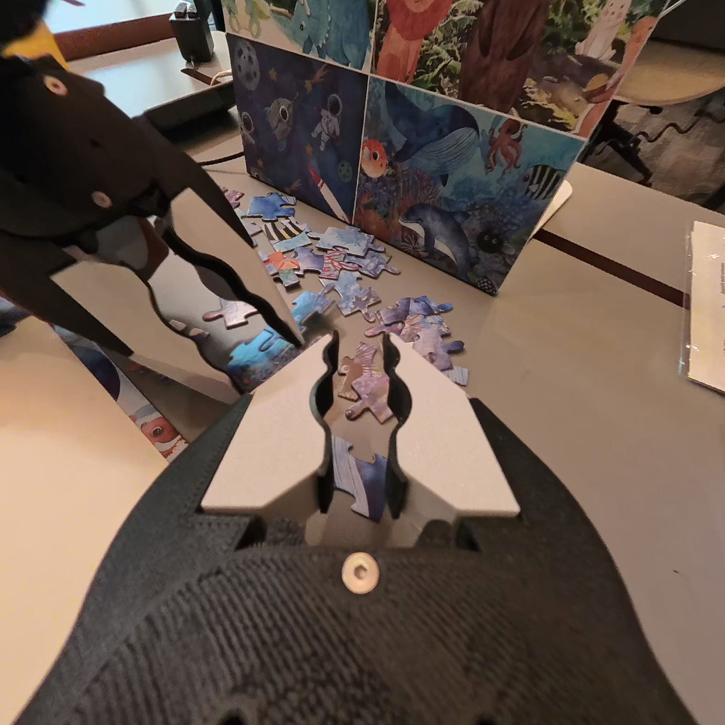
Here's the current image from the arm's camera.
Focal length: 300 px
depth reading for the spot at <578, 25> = 15 cm.
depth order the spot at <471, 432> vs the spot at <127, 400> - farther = The spot at <127, 400>.
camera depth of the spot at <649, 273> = 27 cm.
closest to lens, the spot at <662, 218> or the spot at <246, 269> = The spot at <246, 269>.
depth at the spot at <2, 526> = 16 cm.
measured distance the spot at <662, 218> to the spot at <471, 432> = 41 cm.
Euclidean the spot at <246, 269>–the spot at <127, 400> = 12 cm.
